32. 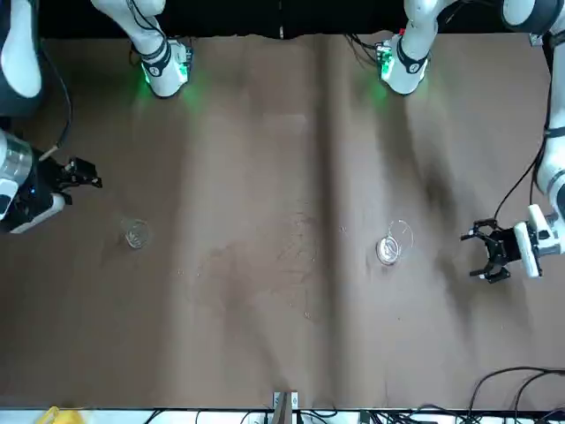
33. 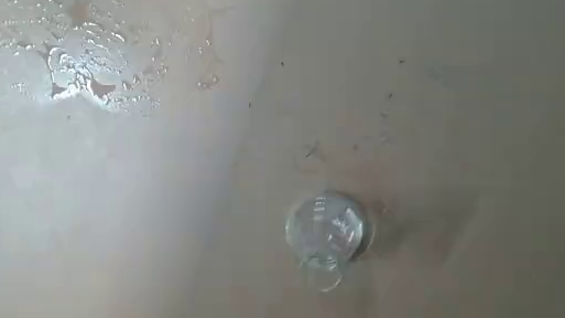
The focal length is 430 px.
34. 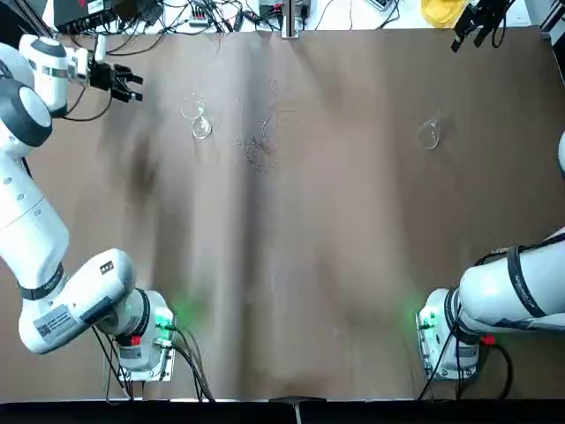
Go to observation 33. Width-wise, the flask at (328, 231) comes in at 3.8 inches.
